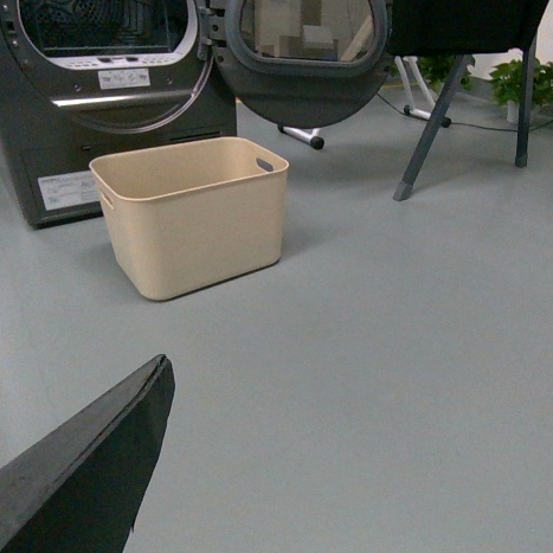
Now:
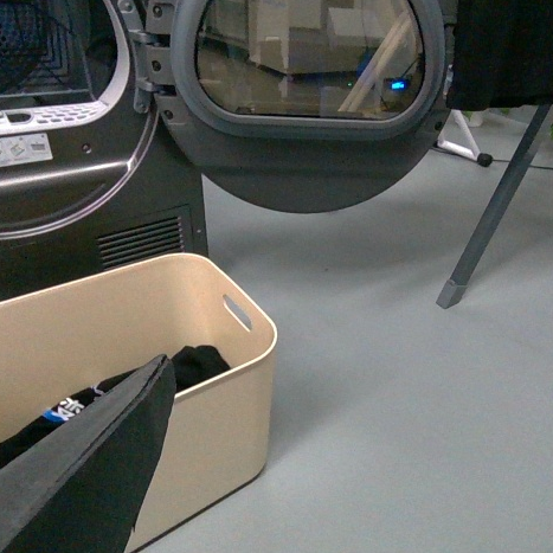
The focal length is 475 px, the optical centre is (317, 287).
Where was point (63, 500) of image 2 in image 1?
on the gripper
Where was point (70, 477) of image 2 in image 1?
on the gripper
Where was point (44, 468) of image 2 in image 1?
on the gripper
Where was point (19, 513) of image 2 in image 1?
on the gripper
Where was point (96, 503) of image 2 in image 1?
on the gripper
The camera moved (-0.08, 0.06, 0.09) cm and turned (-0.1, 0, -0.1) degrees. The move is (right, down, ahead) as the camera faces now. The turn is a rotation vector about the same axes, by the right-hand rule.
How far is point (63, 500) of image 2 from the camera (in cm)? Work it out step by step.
In image 1: it moves with the camera, so can't triangulate
Estimated depth ≈ 6.4 cm
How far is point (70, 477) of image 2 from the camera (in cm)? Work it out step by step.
In image 1: it moves with the camera, so can't triangulate
Estimated depth ≈ 6.5 cm
